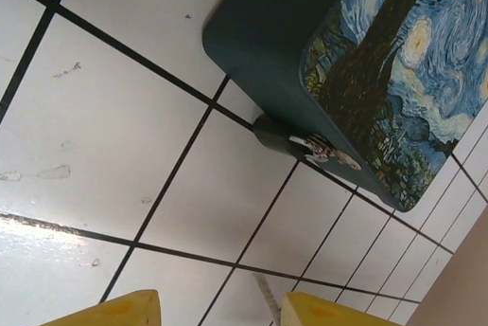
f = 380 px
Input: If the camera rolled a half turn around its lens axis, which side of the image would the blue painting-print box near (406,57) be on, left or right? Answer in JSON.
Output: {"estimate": "left"}
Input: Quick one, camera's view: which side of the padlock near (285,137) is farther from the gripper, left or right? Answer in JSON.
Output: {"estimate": "right"}
